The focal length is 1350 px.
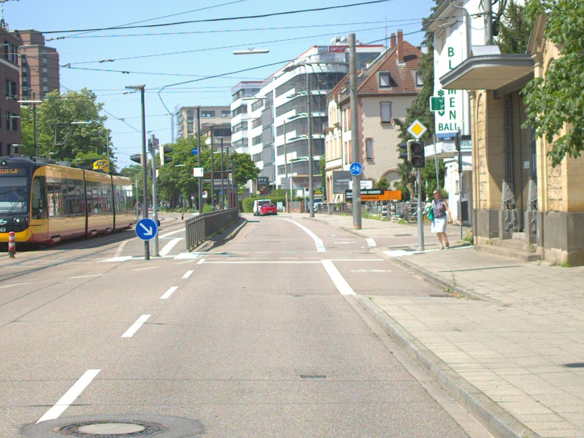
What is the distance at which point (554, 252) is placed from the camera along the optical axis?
28.4m

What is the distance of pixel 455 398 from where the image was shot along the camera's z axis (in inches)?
425

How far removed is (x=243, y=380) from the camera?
11679mm

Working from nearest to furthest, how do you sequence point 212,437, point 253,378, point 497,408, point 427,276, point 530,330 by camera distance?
point 212,437 → point 497,408 → point 253,378 → point 530,330 → point 427,276

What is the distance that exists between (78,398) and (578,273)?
15404 millimetres

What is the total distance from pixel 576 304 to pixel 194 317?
5.19m

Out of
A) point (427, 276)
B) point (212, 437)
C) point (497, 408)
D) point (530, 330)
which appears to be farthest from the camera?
point (427, 276)

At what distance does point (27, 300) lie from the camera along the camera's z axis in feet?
72.4

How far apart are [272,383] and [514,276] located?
13.9 metres

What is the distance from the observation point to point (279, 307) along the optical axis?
19.8m

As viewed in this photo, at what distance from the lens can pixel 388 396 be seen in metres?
10.8

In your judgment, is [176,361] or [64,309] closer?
[176,361]

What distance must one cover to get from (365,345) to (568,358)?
299cm

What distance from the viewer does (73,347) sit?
14542 mm

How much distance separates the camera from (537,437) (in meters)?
8.39

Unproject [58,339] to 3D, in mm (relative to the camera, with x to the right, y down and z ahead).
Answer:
(-2701, 1376, 15488)

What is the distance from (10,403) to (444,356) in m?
4.42

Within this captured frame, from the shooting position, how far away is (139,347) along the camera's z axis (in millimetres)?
14338

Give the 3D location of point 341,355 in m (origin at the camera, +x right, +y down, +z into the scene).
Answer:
(0.50, 1.38, 13.74)

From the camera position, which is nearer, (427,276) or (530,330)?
(530,330)

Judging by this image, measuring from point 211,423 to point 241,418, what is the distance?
35 centimetres

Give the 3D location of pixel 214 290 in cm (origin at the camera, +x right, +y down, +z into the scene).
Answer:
(-135, 124, 2350)
